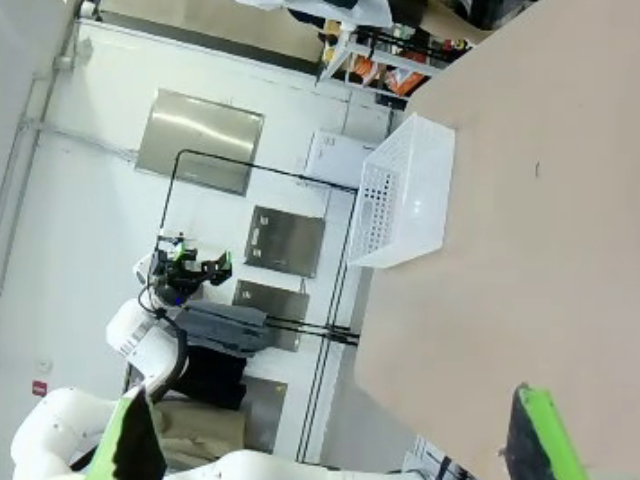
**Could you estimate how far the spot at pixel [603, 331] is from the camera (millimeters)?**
536 mm

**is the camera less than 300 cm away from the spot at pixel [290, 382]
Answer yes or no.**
no

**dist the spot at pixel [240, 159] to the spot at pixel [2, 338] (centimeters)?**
200.1 cm

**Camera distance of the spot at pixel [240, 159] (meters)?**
4.256 m

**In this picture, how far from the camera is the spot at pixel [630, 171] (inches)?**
21.3 in

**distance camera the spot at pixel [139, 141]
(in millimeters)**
4151 mm

